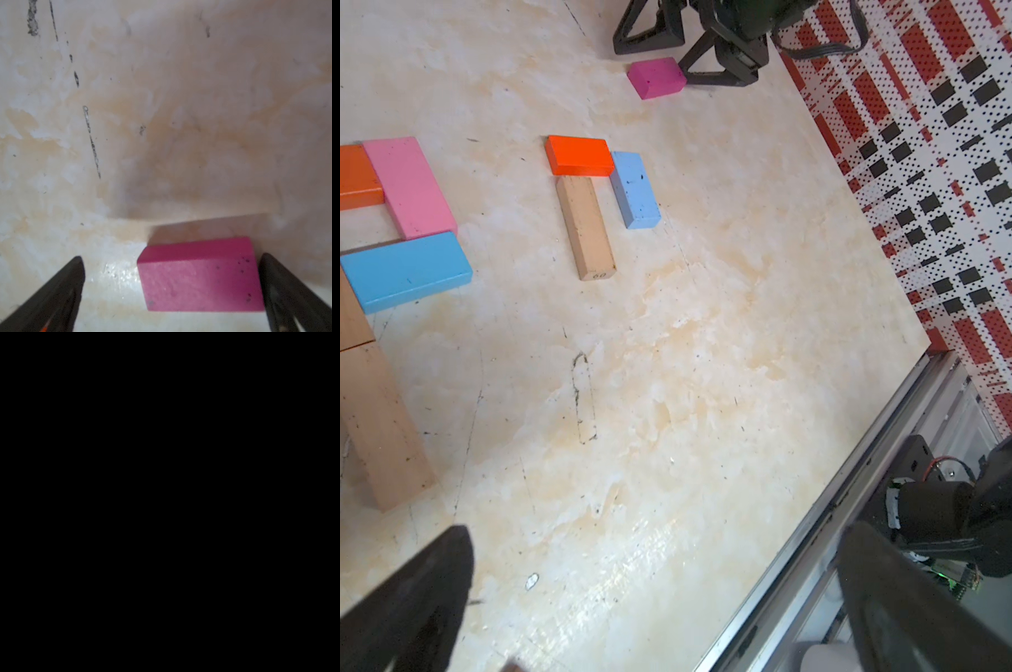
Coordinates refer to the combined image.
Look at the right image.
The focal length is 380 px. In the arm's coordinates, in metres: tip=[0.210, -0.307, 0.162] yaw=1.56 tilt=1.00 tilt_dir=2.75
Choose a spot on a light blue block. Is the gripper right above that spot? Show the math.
Light blue block: at (405, 271)
Where the gripper would land: (525, 529)
Offset right in the image ≈ -0.085 m
Offset up in the image ≈ 0.122 m
Image right, in the arm's axes = (cos(yaw), sin(yaw)) = (cos(1.56), sin(1.56)) = (0.011, 1.000)
Image up, in the arm's axes = (-sin(yaw), cos(yaw)) = (-1.000, 0.011)
Move = offset right * image right + offset up * image up = -0.085 * (0.011, 1.000) + 0.122 * (-1.000, 0.011) = (-0.123, -0.084) m
New position = tip + move = (0.210, -0.307) + (-0.123, -0.084) = (0.087, -0.391) m
Distance to move = sqrt((-0.123)^2 + (-0.084)^2) = 0.149 m
Lined up (within 0.02 m)? 0.149 >= 0.02, so no
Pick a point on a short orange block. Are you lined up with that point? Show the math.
Short orange block: at (579, 154)
Where the gripper would land: (525, 529)
Offset right in the image ≈ 0.003 m
Offset up in the image ≈ 0.250 m
Image right, in the arm's axes = (cos(yaw), sin(yaw)) = (cos(1.56), sin(1.56)) = (0.011, 1.000)
Image up, in the arm's axes = (-sin(yaw), cos(yaw)) = (-1.000, 0.011)
Move = offset right * image right + offset up * image up = 0.003 * (0.011, 1.000) + 0.250 * (-1.000, 0.011) = (-0.250, 0.006) m
New position = tip + move = (0.210, -0.307) + (-0.250, 0.006) = (-0.040, -0.301) m
Distance to move = sqrt((-0.250)^2 + 0.006^2) = 0.250 m
Lined up (within 0.02 m)? 0.250 >= 0.02, so no
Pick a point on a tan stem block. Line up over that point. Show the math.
Tan stem block: at (589, 227)
Where the gripper would land: (525, 529)
Offset right in the image ≈ 0.016 m
Offset up in the image ≈ 0.188 m
Image right, in the arm's axes = (cos(yaw), sin(yaw)) = (cos(1.56), sin(1.56)) = (0.011, 1.000)
Image up, in the arm's axes = (-sin(yaw), cos(yaw)) = (-1.000, 0.011)
Move = offset right * image right + offset up * image up = 0.016 * (0.011, 1.000) + 0.188 * (-1.000, 0.011) = (-0.188, 0.018) m
New position = tip + move = (0.210, -0.307) + (-0.188, 0.018) = (0.022, -0.289) m
Distance to move = sqrt((-0.188)^2 + 0.018^2) = 0.189 m
Already lined up (within 0.02 m)? 0.189 >= 0.02, so no
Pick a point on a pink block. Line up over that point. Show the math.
Pink block: at (410, 186)
Where the gripper would land: (525, 529)
Offset right in the image ≈ -0.094 m
Offset up in the image ≈ 0.173 m
Image right, in the arm's axes = (cos(yaw), sin(yaw)) = (cos(1.56), sin(1.56)) = (0.011, 1.000)
Image up, in the arm's axes = (-sin(yaw), cos(yaw)) = (-1.000, 0.011)
Move = offset right * image right + offset up * image up = -0.094 * (0.011, 1.000) + 0.173 * (-1.000, 0.011) = (-0.174, -0.092) m
New position = tip + move = (0.210, -0.307) + (-0.174, -0.092) = (0.036, -0.399) m
Distance to move = sqrt((-0.174)^2 + (-0.092)^2) = 0.197 m
Already lined up (within 0.02 m)? 0.197 >= 0.02, so no
